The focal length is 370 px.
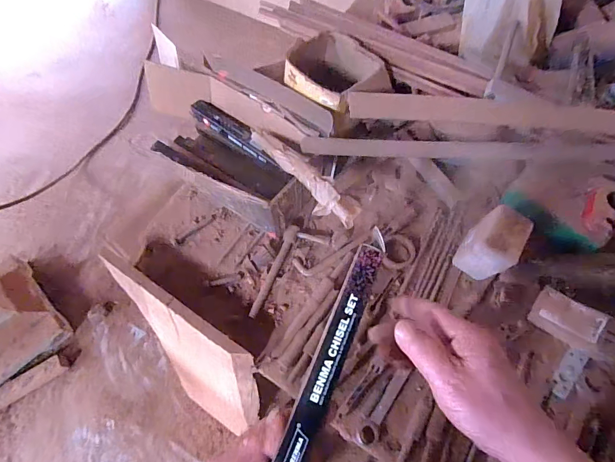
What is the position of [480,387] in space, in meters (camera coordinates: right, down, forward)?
(0.120, 0.109, 0.260)

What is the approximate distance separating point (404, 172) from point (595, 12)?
1.616 ft

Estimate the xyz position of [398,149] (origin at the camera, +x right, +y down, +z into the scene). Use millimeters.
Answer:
(157, -139, 643)

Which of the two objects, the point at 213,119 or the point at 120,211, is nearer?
the point at 213,119

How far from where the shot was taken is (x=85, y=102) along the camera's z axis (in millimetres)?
1689

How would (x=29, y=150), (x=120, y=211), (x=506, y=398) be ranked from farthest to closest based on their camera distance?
(x=29, y=150) > (x=120, y=211) > (x=506, y=398)

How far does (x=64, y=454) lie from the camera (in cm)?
111.2

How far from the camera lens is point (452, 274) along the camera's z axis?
0.583 metres

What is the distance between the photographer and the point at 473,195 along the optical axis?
618 mm

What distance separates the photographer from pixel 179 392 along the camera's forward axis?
3.908 ft

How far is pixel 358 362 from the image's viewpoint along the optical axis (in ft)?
1.687

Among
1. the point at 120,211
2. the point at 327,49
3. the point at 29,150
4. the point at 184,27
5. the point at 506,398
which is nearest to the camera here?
the point at 506,398

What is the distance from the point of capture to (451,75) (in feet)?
1.938

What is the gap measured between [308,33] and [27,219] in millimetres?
1434

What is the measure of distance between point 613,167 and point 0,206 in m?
1.920

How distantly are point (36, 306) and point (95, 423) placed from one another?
0.419 metres

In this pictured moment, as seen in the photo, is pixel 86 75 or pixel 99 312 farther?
pixel 86 75

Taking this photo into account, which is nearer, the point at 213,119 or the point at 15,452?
the point at 213,119

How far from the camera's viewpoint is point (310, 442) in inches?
10.58

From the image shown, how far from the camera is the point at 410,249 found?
590 millimetres

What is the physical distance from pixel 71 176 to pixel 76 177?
0.023 metres

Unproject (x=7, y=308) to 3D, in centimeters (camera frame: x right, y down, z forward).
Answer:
(-93.3, 24.0, 112.9)

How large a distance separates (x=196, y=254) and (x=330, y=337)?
0.363 meters
